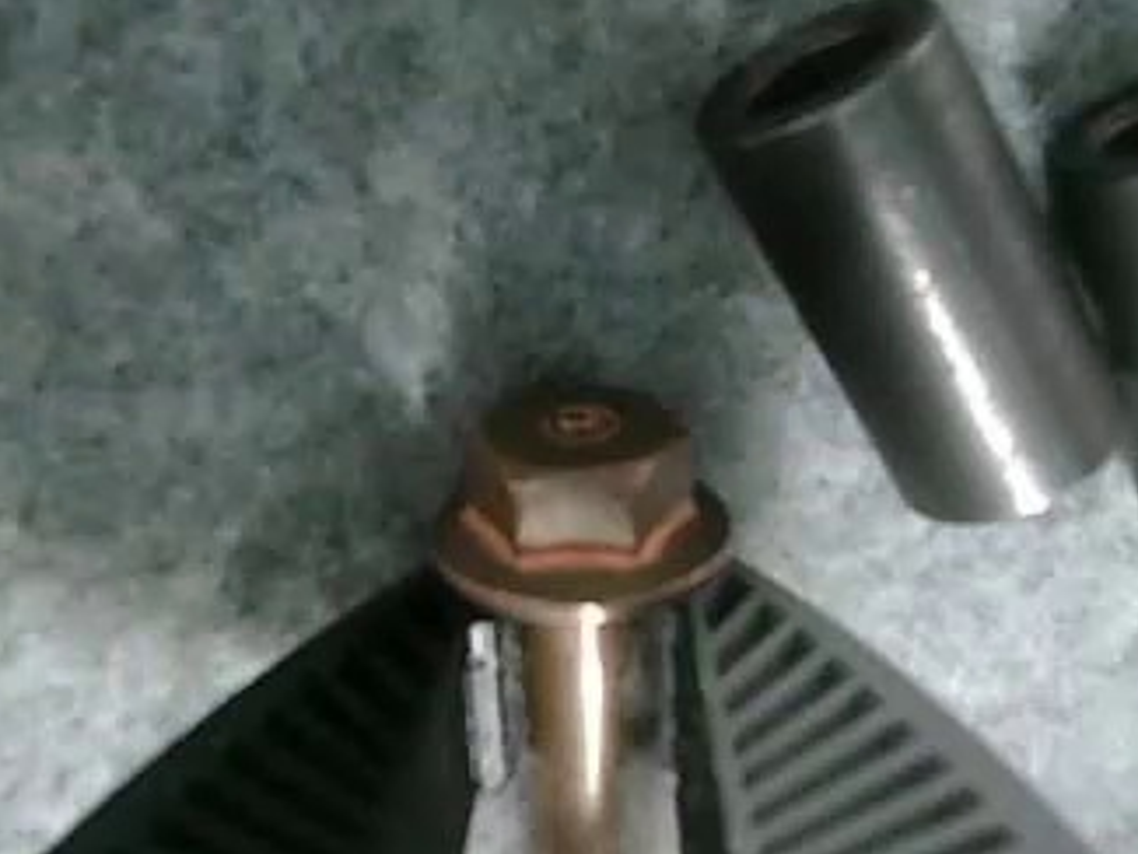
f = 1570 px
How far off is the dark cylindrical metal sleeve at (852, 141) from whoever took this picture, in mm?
101mm
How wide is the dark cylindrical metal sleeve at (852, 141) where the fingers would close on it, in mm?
18mm
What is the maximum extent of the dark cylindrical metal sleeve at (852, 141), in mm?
37mm
